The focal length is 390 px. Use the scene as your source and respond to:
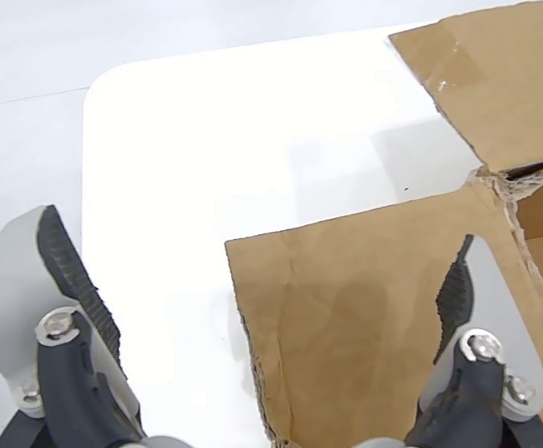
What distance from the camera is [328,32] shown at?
1.295m

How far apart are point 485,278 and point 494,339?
0.75 inches

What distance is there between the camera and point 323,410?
0.131m

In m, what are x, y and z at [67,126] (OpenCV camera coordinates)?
(-0.643, -0.307, 1.191)

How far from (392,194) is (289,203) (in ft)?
0.298

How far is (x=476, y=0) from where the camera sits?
4.360 ft

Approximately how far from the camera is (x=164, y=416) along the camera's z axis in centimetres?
27.9

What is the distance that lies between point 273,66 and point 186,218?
0.178 meters

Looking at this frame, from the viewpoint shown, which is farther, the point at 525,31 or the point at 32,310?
the point at 525,31

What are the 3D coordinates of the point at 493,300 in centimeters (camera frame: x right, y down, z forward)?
(5.5, 1.9, 9.5)

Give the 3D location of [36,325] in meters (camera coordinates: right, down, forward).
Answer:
(-0.054, 0.023, 0.087)

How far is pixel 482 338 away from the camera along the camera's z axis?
0.280 ft

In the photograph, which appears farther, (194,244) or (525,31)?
(194,244)

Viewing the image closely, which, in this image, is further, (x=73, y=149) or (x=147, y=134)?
(x=73, y=149)

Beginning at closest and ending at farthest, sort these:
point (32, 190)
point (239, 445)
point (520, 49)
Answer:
point (520, 49) → point (239, 445) → point (32, 190)

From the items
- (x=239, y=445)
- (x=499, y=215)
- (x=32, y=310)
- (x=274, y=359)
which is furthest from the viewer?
(x=239, y=445)

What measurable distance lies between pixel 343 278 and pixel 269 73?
0.294 meters

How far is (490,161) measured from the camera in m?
0.166

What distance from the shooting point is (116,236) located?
0.327 m

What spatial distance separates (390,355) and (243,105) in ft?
0.958

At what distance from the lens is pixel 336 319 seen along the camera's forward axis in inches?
5.53

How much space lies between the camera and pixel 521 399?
79mm

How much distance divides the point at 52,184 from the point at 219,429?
3.520 ft
